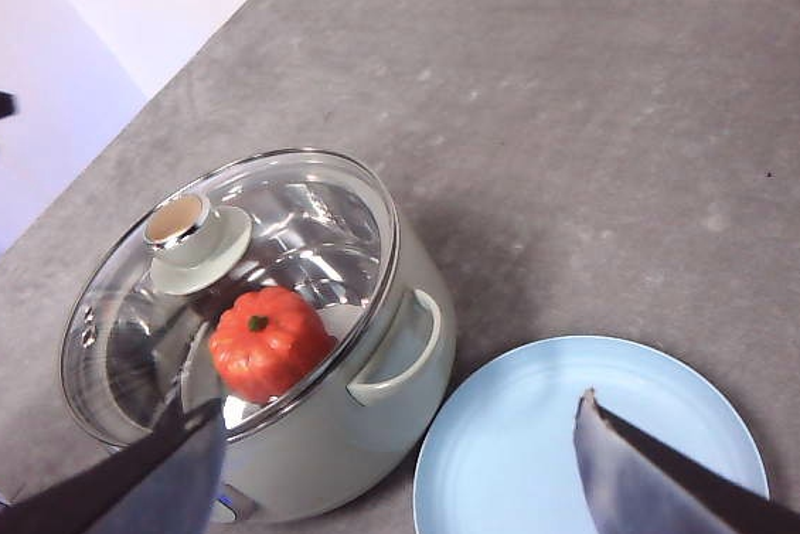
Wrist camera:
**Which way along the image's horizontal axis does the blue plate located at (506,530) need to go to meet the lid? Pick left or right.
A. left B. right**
A

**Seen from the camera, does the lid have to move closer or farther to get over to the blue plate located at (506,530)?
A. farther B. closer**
B

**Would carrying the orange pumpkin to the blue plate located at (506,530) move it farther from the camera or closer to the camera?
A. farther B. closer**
B

